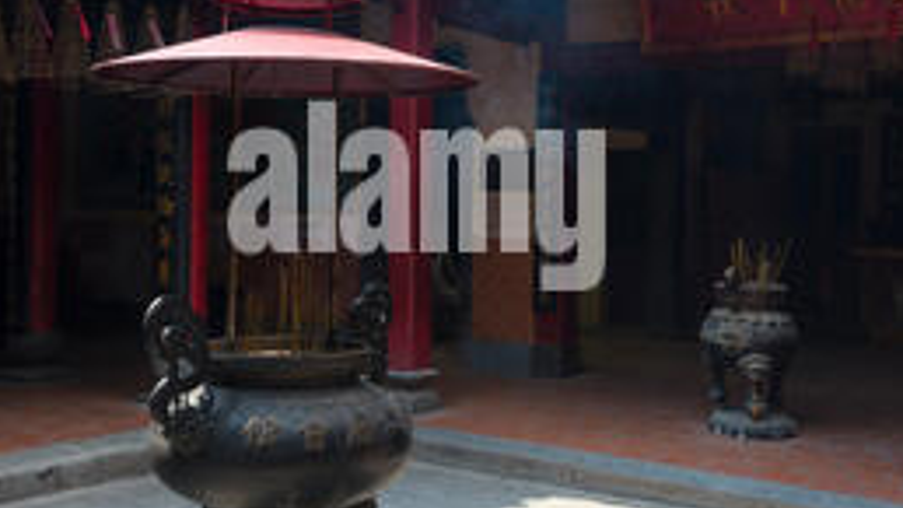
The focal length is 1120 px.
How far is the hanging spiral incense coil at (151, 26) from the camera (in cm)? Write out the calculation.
Opposite edges: (145, 4), (155, 49)
Physical size ≈ 28.6 cm
Size in the image = √((155 - 145)² + (49 - 4)²) = 46 px
Depth = focal length × physical size / size in the image = 1120 × 28.6 / 46 = 696.3 cm
